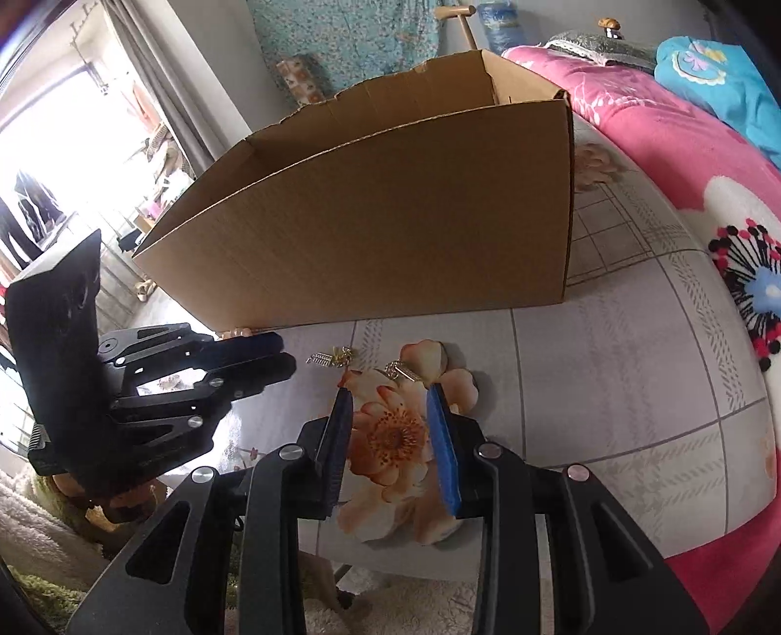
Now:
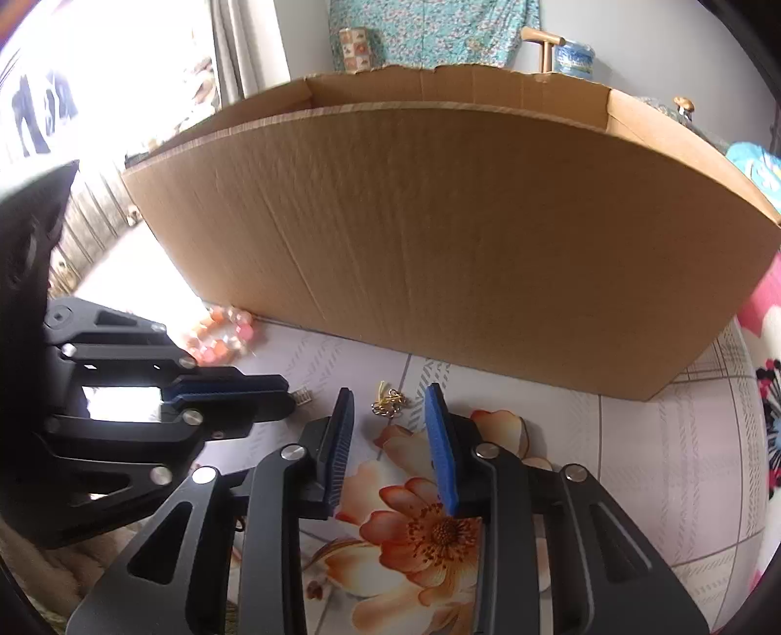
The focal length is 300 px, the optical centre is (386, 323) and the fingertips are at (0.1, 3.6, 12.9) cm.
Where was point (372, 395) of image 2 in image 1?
[332, 355]
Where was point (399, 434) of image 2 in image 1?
[352, 376]
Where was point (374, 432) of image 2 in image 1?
[337, 380]
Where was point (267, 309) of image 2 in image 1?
[258, 321]
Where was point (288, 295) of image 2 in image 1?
[263, 306]
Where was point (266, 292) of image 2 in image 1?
[253, 309]
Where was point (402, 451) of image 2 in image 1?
[356, 386]
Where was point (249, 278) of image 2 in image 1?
[240, 302]
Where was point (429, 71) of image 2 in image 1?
[335, 99]
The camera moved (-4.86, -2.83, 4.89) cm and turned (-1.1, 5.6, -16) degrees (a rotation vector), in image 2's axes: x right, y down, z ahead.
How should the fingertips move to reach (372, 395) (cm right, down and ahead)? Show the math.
Match in image 1: (332, 355)
Lens distortion: small
Corrected for the turn = (332, 355) rotated by (1.1, -5.6, 16) degrees = (295, 329)
Disparity in x = 295 - 372 = -77 px
Pixels from centre = 295 - 386 = -91 px
Depth = (focal length * move right - pixels from centre * move ahead) / disparity = (300 * (-4.86) - (-91) * 4.89) / (-77) = (-1458 - (-444.99)) / (-77) = -1013.01 / (-77) = 13.2 cm
Right of the camera = (x - centre x) * depth / focal length = (372 - 386) * 13.2 / 300 = -0.6 cm
Down from the camera = (y - centre y) * depth / focal length = (395 - 323) * 13.2 / 300 = 3.2 cm
From the fingertips = (right, down, depth) - fingertips = (-0.6, 3.2, 13.2) - (0.1, 3.6, 12.9) = (-0.7, -0.4, 0.3) cm
Between the fingers? yes
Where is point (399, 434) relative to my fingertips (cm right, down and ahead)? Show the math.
Match in image 1: (352, 376)
Lens distortion: small
Corrected for the turn = (352, 376) rotated by (1.1, -5.6, 16) degrees = (310, 355)
Disparity in x = 310 - 399 = -89 px
Pixels from centre = 310 - 386 = -76 px
Depth = (focal length * move right - pixels from centre * move ahead) / disparity = (300 * (-4.86) - (-76) * 4.89) / (-89) = (-1458 - (-371.64)) / (-89) = -1086.36 / (-89) = 12.2 cm
Right of the camera: about 0.5 cm
Down from the camera: about 4.7 cm
From the fingertips = (right, down, depth) - fingertips = (0.5, 4.7, 12.2) - (0.1, 3.6, 12.9) = (0.4, 1.1, -0.7) cm
Between the fingers? yes
